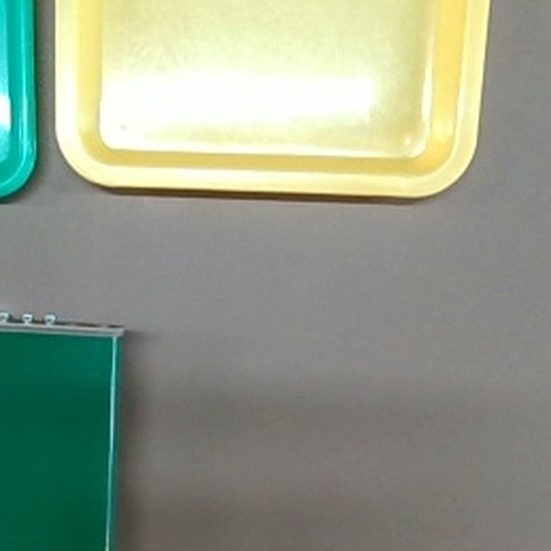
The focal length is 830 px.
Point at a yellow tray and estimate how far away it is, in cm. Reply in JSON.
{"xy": [273, 39], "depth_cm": 53.1}
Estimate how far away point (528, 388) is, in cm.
57.1
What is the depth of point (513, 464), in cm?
58.2
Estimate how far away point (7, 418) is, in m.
0.514
